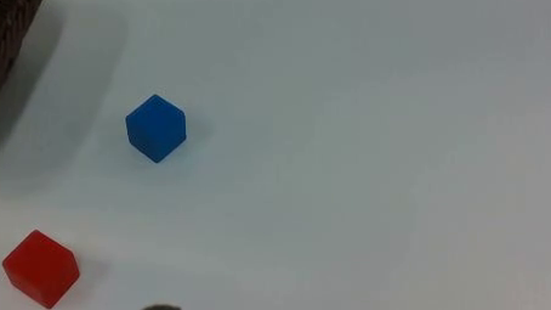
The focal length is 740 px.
Left/right direction to push the small blue cube at 157,123 to the red block at 40,268: left.
The red block at 40,268 is the target; the vertical direction the small blue cube at 157,123 needs to travel in the image is down.
